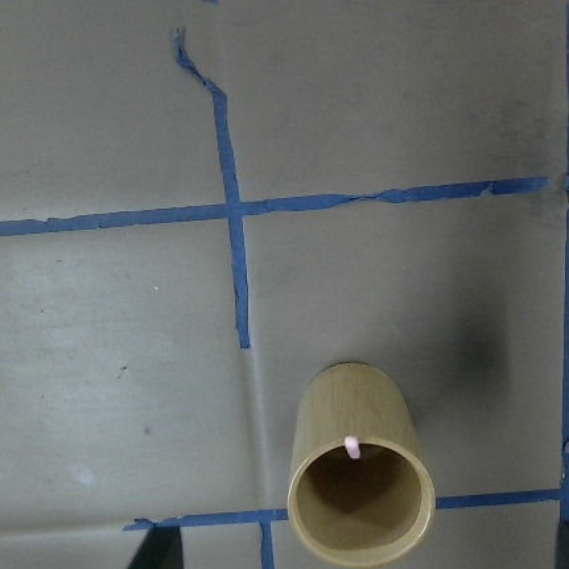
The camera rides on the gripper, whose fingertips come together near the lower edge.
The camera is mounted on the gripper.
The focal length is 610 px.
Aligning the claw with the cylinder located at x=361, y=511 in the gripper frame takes 1 cm right and 9 cm down.
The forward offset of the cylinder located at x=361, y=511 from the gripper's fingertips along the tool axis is 23 cm.
